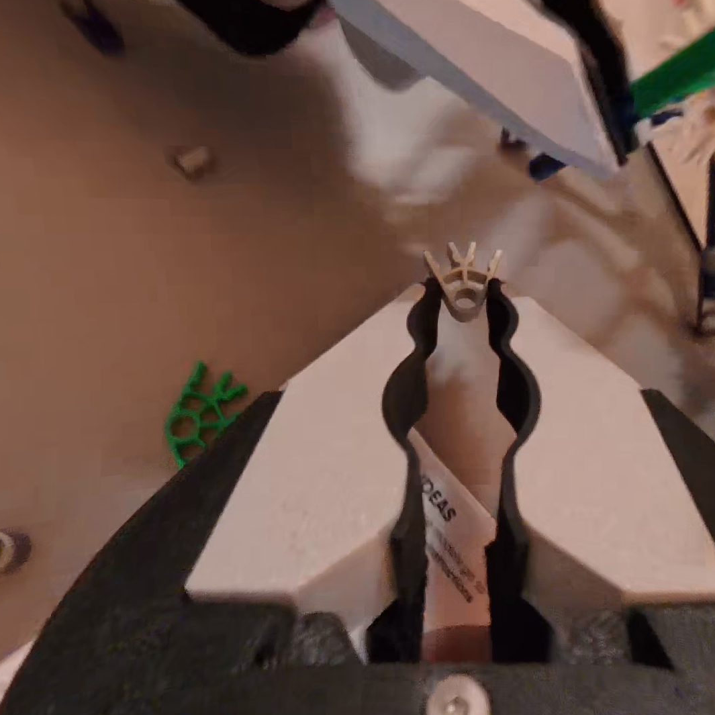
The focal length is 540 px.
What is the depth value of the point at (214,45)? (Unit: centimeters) Around 21.6 centimeters.
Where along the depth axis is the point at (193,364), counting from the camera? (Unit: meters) Around 0.175 meters.
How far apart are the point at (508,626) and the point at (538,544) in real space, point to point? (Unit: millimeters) Around 95 millimeters.
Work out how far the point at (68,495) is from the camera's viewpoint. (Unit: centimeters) Around 16.1 centimeters.
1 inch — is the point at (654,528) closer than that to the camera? No.
